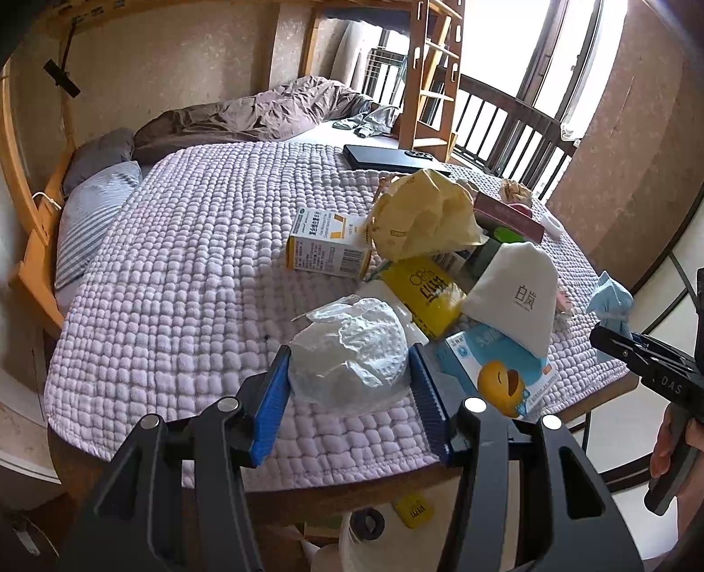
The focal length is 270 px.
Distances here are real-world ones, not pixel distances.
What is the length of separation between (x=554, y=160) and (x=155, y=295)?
1.884 metres

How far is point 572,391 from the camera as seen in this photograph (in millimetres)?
185

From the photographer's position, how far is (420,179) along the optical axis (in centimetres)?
16.0

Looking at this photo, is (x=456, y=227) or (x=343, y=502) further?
(x=456, y=227)

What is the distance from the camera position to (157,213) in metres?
0.228

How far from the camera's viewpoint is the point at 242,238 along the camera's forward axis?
22.6 centimetres

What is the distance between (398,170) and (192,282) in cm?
30.0

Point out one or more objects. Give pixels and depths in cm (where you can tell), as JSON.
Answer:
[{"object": "dark laptop", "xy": [392, 161], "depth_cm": 35.9}, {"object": "crumpled clear plastic bag", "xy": [352, 350]}, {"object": "yellow paper bag", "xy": [423, 216], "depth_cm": 16.2}]

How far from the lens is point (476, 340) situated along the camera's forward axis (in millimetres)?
176

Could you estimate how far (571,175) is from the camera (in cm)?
90.0

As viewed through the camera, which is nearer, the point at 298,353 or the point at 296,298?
the point at 298,353

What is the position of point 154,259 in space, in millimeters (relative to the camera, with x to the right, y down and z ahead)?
(-170, -23, 191)

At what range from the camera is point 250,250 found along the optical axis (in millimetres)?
217

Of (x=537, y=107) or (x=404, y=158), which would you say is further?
(x=537, y=107)

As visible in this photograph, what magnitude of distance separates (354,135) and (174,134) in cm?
109.4

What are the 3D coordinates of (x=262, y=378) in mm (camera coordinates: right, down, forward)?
(-32, 33, 91)

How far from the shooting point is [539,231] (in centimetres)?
23.2

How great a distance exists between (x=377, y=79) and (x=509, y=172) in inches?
59.66
